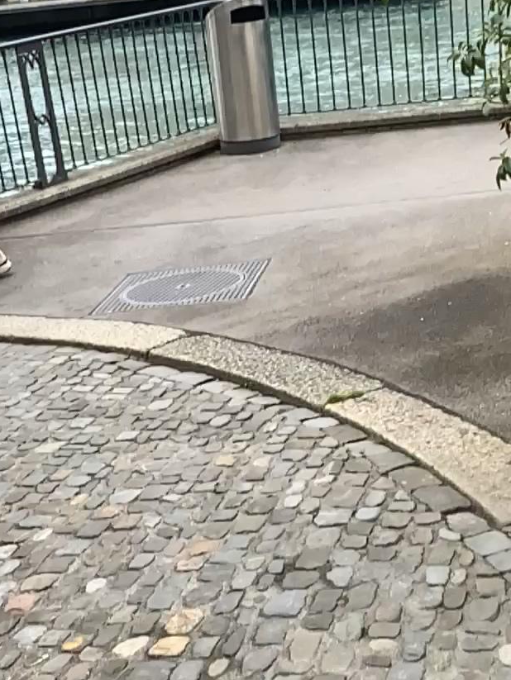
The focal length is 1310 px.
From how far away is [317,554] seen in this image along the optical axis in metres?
3.54

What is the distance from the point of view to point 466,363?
16.3 ft

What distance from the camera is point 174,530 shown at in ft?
12.6

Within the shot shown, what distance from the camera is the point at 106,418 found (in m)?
4.93

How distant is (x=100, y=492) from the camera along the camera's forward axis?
4190 mm
